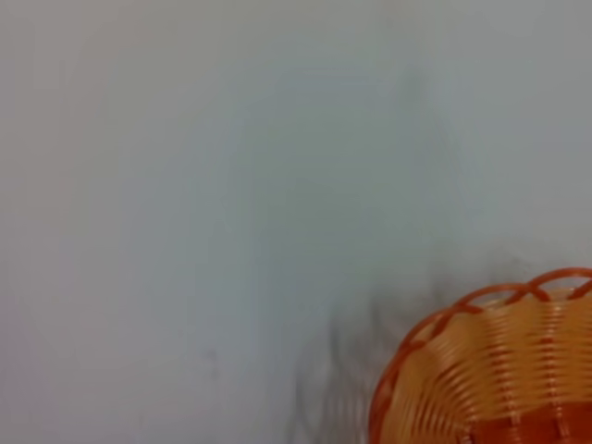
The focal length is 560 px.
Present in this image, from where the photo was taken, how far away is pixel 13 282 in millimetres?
286

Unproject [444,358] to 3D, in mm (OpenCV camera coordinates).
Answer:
(65, 56, 247)

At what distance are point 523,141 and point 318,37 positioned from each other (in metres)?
0.123

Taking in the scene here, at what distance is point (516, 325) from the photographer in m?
0.249

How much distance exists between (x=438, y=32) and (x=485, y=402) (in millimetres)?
195

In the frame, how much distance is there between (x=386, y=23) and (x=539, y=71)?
0.086 metres

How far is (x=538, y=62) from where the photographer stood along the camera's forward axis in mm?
308

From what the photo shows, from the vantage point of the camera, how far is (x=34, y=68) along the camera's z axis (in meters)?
0.314

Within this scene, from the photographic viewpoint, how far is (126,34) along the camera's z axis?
0.317m

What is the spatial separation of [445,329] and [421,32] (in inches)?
6.56

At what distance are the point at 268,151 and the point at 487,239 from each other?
0.394 ft

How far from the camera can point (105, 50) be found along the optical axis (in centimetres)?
31.6

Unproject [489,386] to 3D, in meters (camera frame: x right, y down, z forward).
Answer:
(0.084, 0.068, 0.247)

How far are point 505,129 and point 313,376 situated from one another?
16.2cm

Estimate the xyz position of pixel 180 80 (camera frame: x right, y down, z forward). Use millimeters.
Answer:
(-62, -81, 310)

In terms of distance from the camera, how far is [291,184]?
0.964ft

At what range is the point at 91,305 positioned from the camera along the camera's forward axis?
0.282 m

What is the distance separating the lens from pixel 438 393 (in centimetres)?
24.7
